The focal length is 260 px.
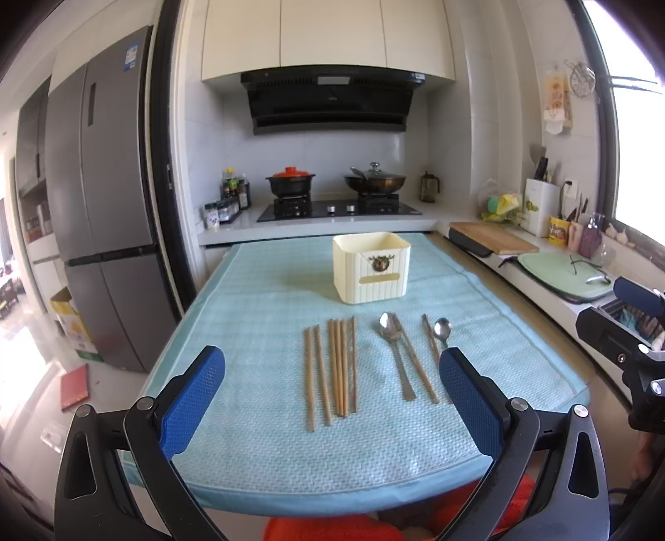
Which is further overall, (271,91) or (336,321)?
(271,91)

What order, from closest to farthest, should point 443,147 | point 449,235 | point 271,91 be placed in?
point 449,235 < point 271,91 < point 443,147

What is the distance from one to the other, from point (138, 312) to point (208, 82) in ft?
3.873

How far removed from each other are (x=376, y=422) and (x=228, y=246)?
2.979 feet

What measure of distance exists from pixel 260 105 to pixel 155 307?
3.724ft

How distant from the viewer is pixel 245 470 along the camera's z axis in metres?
0.230

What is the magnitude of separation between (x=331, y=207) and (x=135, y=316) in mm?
1118

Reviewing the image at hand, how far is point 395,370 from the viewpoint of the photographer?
0.386 metres

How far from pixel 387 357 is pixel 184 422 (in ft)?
1.264

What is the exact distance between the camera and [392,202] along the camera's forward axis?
3.955ft

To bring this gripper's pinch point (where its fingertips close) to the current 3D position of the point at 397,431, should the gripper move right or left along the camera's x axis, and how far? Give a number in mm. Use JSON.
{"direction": "right", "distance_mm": 87}

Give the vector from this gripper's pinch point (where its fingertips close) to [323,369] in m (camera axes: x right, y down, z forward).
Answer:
(-0.010, 0.117, 0.268)

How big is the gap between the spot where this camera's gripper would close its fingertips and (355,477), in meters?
0.222

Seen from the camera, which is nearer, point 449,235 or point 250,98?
point 449,235

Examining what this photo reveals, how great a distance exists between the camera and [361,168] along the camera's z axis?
57.07 inches

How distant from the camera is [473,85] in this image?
0.827 metres

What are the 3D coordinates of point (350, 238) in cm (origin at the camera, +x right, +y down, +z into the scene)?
(4.9, -9.2, 63.0)

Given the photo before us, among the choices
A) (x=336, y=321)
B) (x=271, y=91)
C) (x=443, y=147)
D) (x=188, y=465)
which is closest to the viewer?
(x=188, y=465)

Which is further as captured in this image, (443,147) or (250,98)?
(443,147)

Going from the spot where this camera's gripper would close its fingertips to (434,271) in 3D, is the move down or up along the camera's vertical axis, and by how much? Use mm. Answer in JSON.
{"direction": "up", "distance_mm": 48}

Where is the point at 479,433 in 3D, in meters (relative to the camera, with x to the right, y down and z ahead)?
(0.052, 0.055, 0.066)

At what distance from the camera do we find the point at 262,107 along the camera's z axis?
1.099 m

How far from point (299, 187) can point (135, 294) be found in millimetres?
957

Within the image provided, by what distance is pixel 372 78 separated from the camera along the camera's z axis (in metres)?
0.957

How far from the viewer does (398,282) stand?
1.874 feet

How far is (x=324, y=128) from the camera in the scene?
1.261m

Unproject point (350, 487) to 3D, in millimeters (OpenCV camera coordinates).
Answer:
(23, 240, 217)
